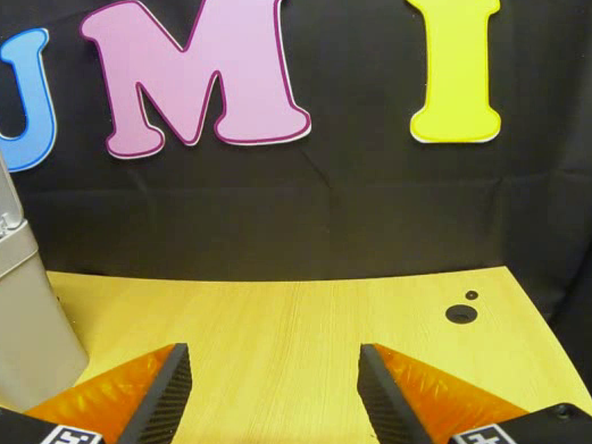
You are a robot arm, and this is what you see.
the spot at <109, 61> distance from viewpoint - 19.8 inches.
the wooden tabletop at <302, 323>–the spot at <470, 290> distance - 13.0 inches.
the spot at <140, 27> z-depth - 18.7 inches.
farther from lens, the wooden tabletop at <302, 323> or the spot at <390, 84> - The wooden tabletop at <302, 323>.
camera range to the spot at <58, 114> - 21.7 inches.
the spot at <268, 116> camera distance - 21.6 inches.
the spot at <305, 260> camera depth - 27.3 inches.
the spot at <470, 290> depth value - 25.1 inches.
